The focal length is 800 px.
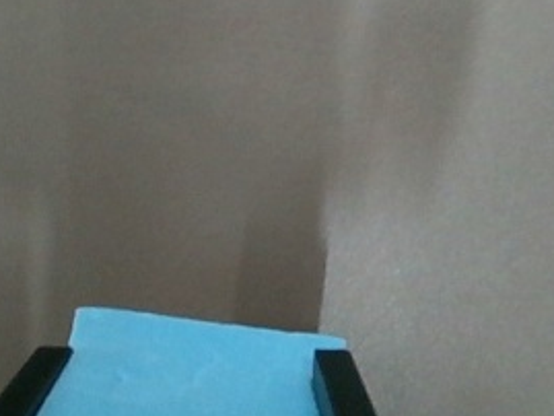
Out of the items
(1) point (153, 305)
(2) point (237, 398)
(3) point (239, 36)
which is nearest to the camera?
(2) point (237, 398)

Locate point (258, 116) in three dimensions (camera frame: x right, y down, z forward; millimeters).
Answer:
(-4, -22, 185)

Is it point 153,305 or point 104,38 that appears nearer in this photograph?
point 104,38

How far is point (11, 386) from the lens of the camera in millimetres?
144

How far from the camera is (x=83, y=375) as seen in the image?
146mm

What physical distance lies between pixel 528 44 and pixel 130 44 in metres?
0.090

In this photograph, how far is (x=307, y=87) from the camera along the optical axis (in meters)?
0.183

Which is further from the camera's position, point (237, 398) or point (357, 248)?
point (357, 248)

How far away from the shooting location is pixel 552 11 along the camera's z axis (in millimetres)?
177

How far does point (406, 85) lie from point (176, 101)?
5.3 cm

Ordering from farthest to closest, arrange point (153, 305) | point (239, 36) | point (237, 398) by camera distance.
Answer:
point (153, 305), point (239, 36), point (237, 398)

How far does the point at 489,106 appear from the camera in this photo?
0.184 metres

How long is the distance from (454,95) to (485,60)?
10mm

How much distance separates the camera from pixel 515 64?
18.1 centimetres

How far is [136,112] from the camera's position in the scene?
0.185m

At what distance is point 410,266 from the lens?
197 mm

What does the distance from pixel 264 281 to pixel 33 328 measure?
0.196 feet

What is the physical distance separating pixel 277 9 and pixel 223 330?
0.071 metres

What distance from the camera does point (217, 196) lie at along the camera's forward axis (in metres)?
0.192

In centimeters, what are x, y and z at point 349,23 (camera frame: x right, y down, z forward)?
(1.6, -4.2, 17.8)

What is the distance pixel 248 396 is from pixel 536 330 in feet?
0.290

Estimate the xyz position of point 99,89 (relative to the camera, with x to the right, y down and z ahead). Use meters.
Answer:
(-0.042, -0.028, 0.184)
